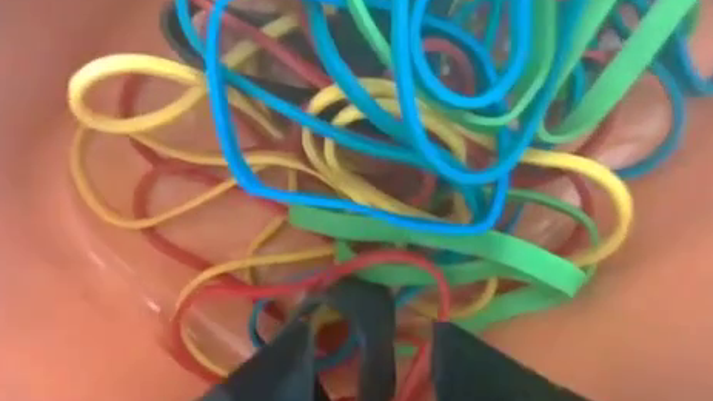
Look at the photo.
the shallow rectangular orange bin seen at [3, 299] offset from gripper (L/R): left 8.4 cm
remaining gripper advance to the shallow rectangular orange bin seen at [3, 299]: 0.6 cm
